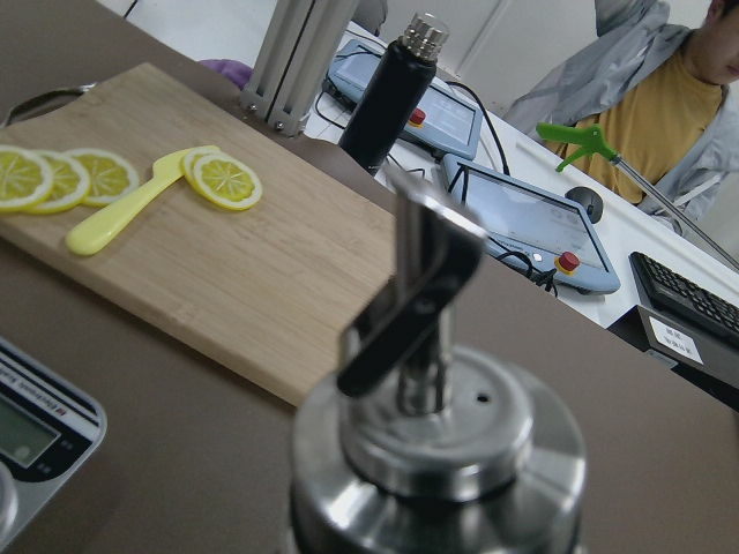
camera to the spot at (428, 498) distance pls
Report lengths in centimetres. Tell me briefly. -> Maybe 14.0 cm.
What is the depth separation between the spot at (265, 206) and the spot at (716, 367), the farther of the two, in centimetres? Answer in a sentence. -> My estimate is 28.2 cm.
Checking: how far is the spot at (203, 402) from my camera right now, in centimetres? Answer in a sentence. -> That's 33.1 cm.
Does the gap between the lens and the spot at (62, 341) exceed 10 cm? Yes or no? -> yes
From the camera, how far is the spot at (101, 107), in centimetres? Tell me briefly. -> 43.8 cm from the camera.
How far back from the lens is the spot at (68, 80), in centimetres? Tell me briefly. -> Estimated at 46.8 cm.
